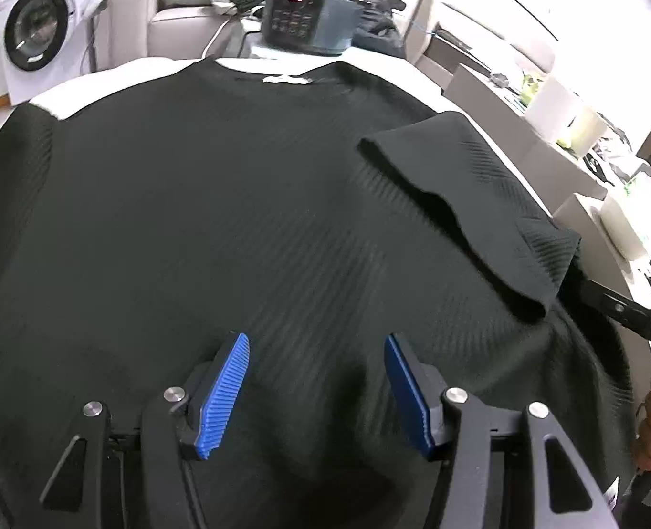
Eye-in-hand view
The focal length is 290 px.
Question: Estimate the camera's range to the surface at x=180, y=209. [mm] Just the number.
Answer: 146

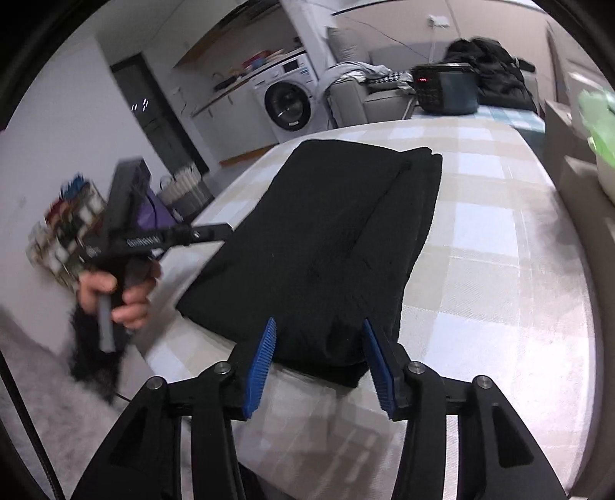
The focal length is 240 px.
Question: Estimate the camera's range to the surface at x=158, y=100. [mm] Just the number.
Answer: 2003

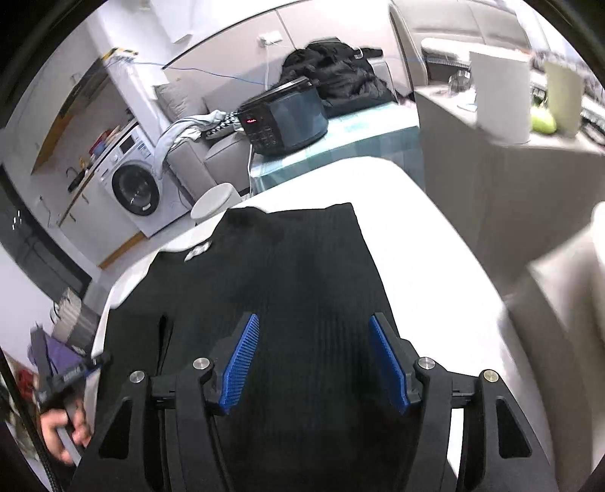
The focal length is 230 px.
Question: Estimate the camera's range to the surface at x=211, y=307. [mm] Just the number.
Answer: 241

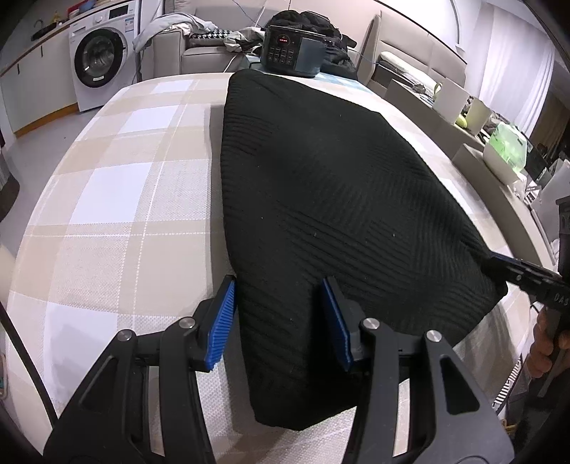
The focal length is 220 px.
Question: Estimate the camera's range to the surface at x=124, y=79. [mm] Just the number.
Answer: 1105

